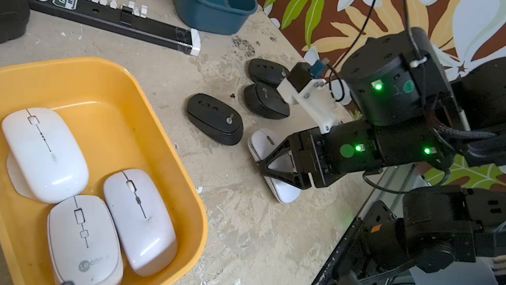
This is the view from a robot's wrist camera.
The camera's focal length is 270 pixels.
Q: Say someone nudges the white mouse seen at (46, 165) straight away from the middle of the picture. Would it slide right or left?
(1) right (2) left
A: (2) left
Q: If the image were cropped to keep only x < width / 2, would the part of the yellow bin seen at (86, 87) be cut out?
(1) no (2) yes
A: (1) no
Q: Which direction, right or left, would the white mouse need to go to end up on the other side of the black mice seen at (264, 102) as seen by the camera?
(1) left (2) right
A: (2) right
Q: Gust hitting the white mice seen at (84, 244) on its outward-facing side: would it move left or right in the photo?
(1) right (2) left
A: (1) right
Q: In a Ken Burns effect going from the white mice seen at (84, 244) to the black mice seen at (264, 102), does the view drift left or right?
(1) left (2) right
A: (2) right
